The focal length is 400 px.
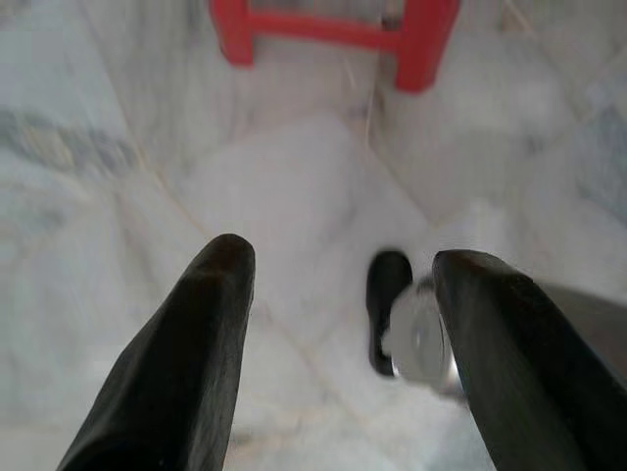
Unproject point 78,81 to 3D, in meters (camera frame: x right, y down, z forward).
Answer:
(-0.394, -0.254, 0.654)

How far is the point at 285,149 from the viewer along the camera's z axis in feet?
2.088

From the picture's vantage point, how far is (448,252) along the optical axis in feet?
0.336

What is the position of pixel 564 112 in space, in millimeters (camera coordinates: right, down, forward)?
(397, -197, 630)

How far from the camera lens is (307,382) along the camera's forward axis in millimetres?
631

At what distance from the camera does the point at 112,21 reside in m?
0.655

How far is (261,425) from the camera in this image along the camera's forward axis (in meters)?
0.633

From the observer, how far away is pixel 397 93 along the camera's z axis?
2.086 ft

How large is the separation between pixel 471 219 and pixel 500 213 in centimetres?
4.6

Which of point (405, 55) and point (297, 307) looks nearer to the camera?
point (405, 55)

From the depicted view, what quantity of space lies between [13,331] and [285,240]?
479 millimetres

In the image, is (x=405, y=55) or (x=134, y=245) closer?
(x=405, y=55)

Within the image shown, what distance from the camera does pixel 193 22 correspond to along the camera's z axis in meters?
0.648

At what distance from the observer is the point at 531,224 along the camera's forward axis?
0.628 meters

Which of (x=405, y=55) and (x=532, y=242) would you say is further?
(x=532, y=242)

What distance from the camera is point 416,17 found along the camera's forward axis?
452 millimetres

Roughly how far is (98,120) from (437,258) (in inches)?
27.48

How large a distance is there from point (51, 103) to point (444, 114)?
2.117 feet

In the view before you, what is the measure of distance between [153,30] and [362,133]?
386mm

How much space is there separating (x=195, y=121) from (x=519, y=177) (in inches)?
20.79

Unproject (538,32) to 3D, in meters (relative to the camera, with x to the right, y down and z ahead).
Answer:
(0.356, -0.325, 0.633)
